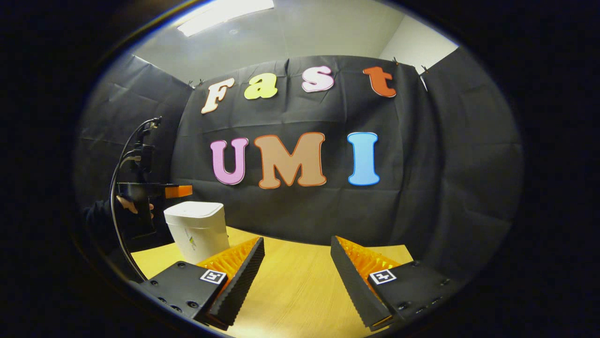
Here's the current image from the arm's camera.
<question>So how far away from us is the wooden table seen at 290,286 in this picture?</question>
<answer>The wooden table seen at 290,286 sits about 41.6 centimeters away.</answer>
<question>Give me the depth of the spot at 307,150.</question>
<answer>75.7 centimeters, roughly.</answer>
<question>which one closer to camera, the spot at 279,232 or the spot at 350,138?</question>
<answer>the spot at 350,138</answer>
